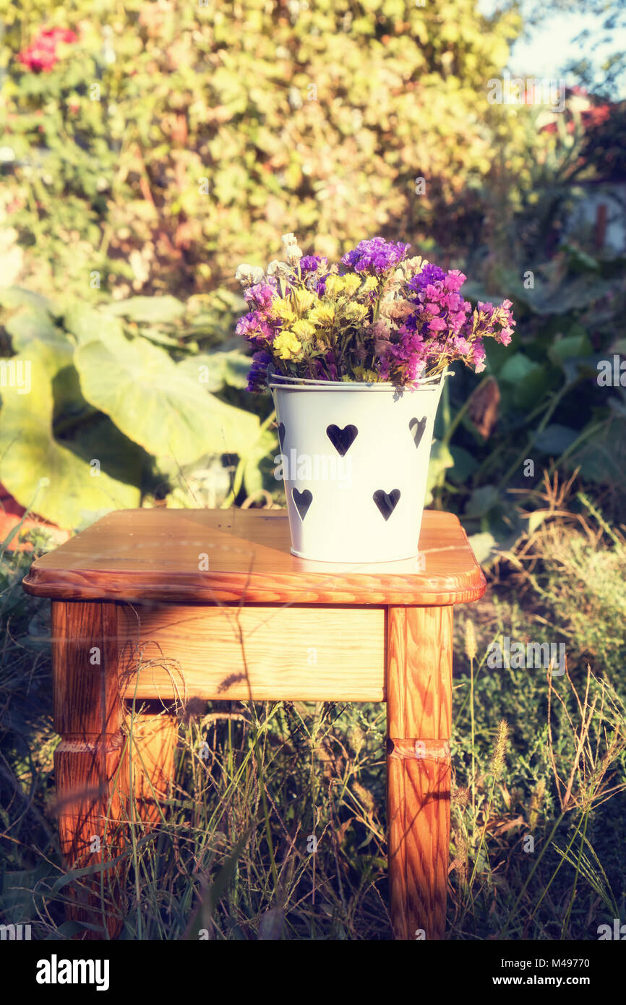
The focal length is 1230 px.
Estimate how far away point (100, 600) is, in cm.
88.9
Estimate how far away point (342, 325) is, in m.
0.877
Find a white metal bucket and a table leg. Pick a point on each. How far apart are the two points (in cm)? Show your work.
White metal bucket: pixel (353, 465), depth ≈ 87.8 cm
Table leg: pixel (417, 769), depth ≈ 88.2 cm
Gap in the image plane ≈ 22.2 cm
Depth gap = 88.2 - 87.8 = 0.4 cm
Total distance = √(gap in the image plane² + depth gap²) = √(22.2² + 0.4²) = 22.2 cm
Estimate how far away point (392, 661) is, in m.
0.876
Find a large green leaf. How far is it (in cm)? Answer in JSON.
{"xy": [161, 400], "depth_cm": 137.6}
